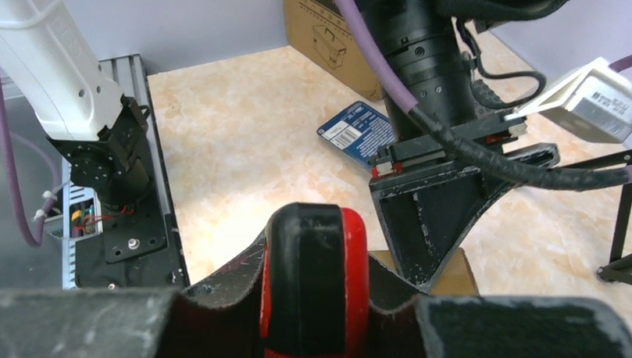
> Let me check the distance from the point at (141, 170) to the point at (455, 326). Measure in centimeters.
Around 46.5 centimeters.
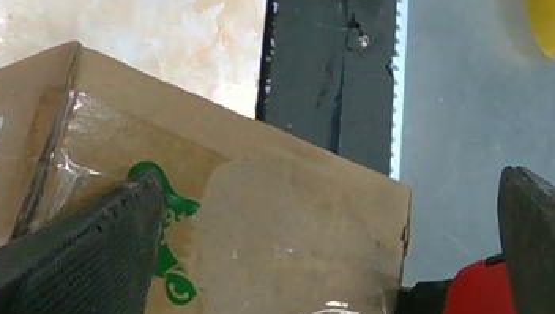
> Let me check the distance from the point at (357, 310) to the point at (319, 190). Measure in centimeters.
Around 3.7 centimeters.
